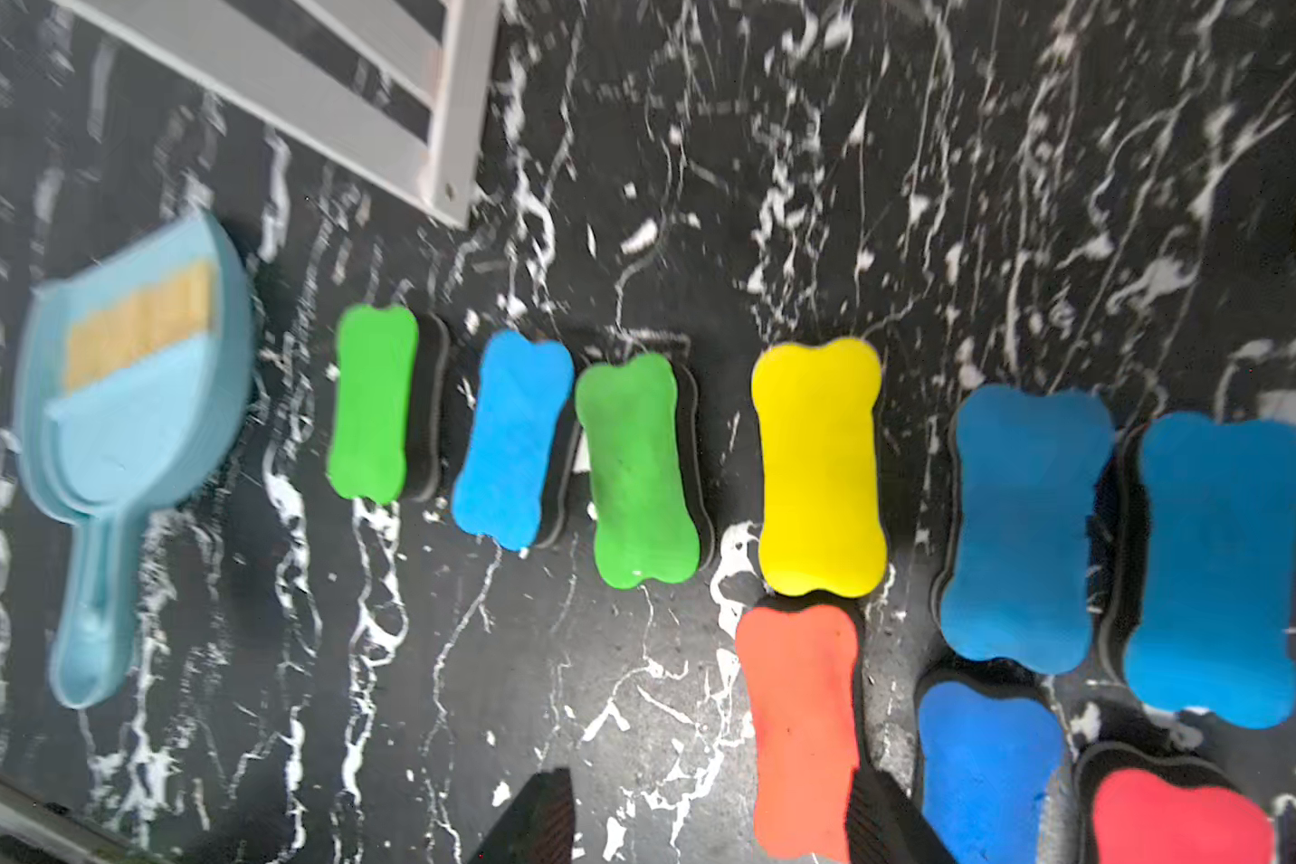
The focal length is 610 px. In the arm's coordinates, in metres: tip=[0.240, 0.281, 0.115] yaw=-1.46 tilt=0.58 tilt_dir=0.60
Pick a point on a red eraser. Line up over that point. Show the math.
Red eraser: at (795, 649)
Going straight down, the gripper lands at: (807, 647)
Error right in the picture ≈ -0.004 m
Error up in the picture ≈ -0.001 m
Picture right, in the arm's axes = (cos(yaw), sin(yaw)) = (cos(-1.46), sin(-1.46)) = (0.111, -0.994)
Picture up, in the arm's axes = (-sin(yaw), cos(yaw)) = (0.994, 0.111)
Move = error right · picture right + error up · picture up = -0.004 · (0.111, -0.994) + (-0.001) · (0.994, 0.111) = (-0.001, 0.004) m
New position = tip + move = (0.240, 0.281) + (-0.001, 0.004) = (0.239, 0.285) m
Distance to move = √((-0.001)² + 0.004²) = 0.004 m
Lined up to begin with (within 0.02 m)? 0.004 < 0.02, so yes
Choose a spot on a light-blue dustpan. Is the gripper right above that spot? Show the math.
Light-blue dustpan: at (126, 441)
Going straight down, the gripper lands at: (807, 647)
Error right in the picture ≈ -0.318 m
Error up in the picture ≈ 0.063 m
Picture right, in the arm's axes = (cos(yaw), sin(yaw)) = (cos(-1.46), sin(-1.46)) = (0.111, -0.994)
Picture up, in the arm's axes = (-sin(yaw), cos(yaw)) = (0.994, 0.111)
Move = error right · picture right + error up · picture up = -0.318 · (0.111, -0.994) + 0.063 · (0.994, 0.111) = (0.027, 0.323) m
New position = tip + move = (0.240, 0.281) + (0.027, 0.323) = (0.267, 0.604) m
Distance to move = √(0.027² + 0.323²) = 0.324 m
Lined up (within 0.02 m)? 0.324 ≥ 0.02, so no
